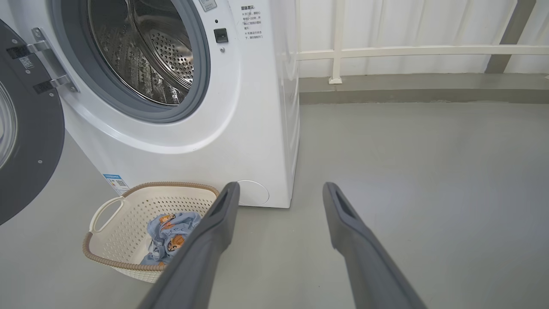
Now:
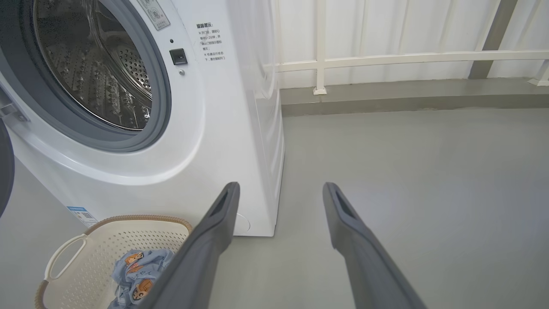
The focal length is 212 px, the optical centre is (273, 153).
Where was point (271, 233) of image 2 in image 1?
[287, 205]
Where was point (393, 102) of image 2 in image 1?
[408, 93]
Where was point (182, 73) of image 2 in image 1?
[222, 50]
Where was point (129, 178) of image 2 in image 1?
[163, 147]
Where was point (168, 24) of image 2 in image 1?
[215, 6]
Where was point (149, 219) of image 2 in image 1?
[179, 186]
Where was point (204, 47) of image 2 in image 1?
[245, 26]
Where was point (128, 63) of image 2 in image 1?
[159, 46]
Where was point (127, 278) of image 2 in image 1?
[161, 234]
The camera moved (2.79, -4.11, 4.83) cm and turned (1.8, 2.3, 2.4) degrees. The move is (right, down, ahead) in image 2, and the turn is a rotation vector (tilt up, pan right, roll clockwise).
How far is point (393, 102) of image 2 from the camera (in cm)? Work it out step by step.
Match in image 1: (408, 93)
Lens distortion: small
With the camera's turn undone = (408, 93) rotated by (-1.8, -2.3, -2.4) degrees = (393, 96)
Disparity in y = 96 - 102 = -6 px, too small to triangulate
Depth by eye ≈ 97.5 cm
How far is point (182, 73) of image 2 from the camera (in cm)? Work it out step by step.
Match in image 1: (222, 50)
Lens distortion: small
With the camera's turn undone = (222, 50) rotated by (-1.8, -2.3, -2.4) degrees = (210, 59)
Disparity in x = 210 - 182 = 28 px
Pixels from centre = 210 - 273 = -63 px
Depth = (focal length * move right - pixels from centre * move ahead) / disparity = (212 * 2.79 - (-63) * 4.83) / 28 = (591.48 - (-304.29)) / 28 = 895.77 / 28 = 32.0 cm
